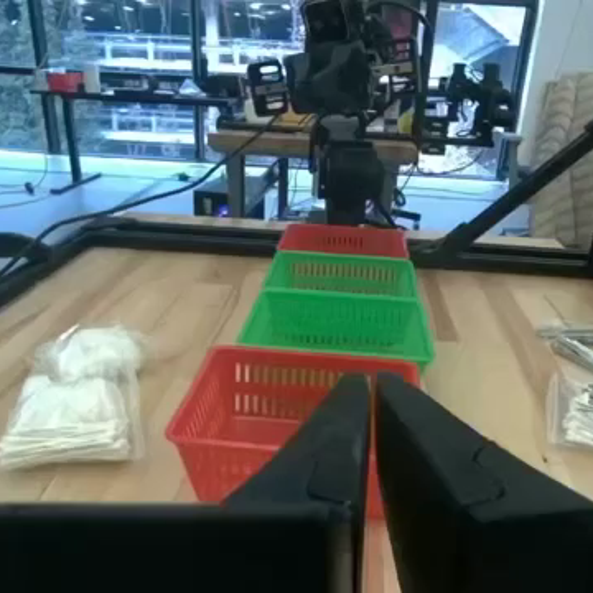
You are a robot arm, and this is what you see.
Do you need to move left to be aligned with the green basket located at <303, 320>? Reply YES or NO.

YES

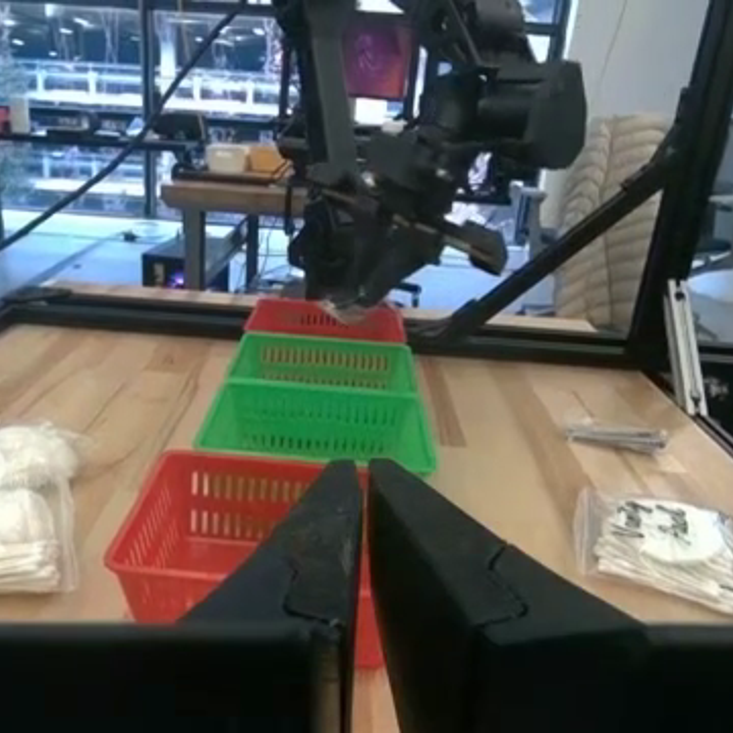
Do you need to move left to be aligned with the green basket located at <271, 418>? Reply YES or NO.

YES

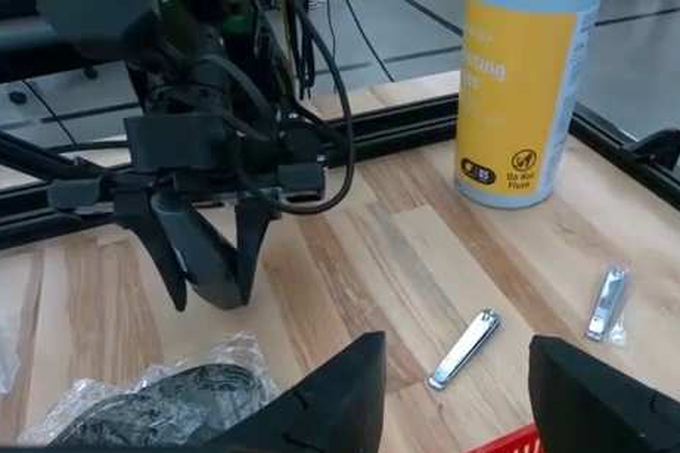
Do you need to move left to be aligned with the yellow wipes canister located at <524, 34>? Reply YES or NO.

NO

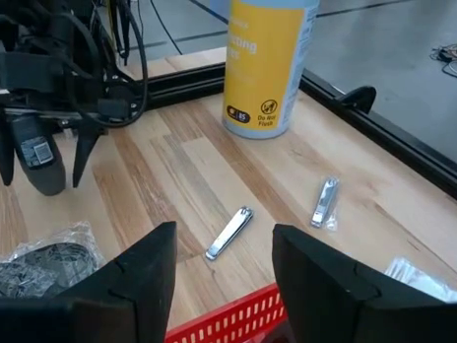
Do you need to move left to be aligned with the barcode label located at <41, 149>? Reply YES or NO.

YES

